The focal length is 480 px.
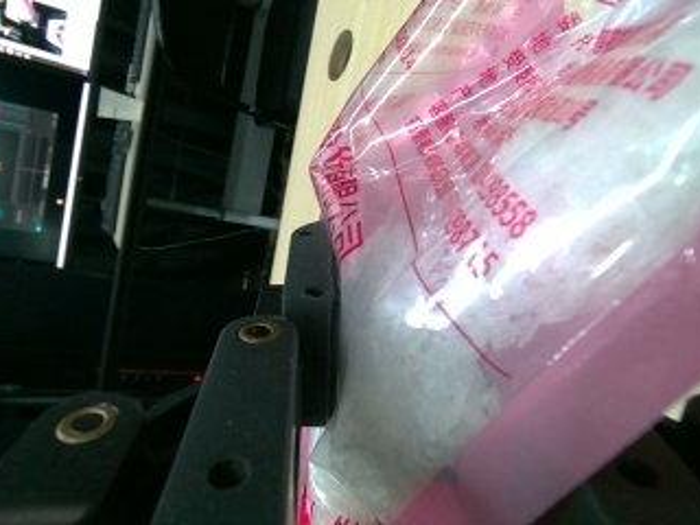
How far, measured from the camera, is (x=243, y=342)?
0.075m

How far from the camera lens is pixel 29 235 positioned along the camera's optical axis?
4.670ft

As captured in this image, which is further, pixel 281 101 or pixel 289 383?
pixel 281 101

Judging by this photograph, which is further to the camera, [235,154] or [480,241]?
[235,154]

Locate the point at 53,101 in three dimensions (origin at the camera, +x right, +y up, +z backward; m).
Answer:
(-0.891, 0.484, -1.394)

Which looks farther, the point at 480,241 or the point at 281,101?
the point at 281,101

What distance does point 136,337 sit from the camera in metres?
1.710

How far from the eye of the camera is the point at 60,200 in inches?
56.84

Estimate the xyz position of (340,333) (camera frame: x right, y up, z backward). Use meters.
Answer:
(-0.002, -0.013, -0.087)

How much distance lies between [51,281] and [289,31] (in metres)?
1.084

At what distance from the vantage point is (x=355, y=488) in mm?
78

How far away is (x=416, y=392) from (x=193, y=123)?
1.876 meters

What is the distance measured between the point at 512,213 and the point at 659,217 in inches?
0.70

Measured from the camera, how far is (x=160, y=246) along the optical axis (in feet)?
5.726

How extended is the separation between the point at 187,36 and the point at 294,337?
3.541ft

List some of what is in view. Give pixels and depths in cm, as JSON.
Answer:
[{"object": "lit screen", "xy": [9, 165], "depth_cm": 137.3}]

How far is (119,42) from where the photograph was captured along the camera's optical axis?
5.095ft

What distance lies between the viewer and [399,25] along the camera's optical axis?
1.253 feet
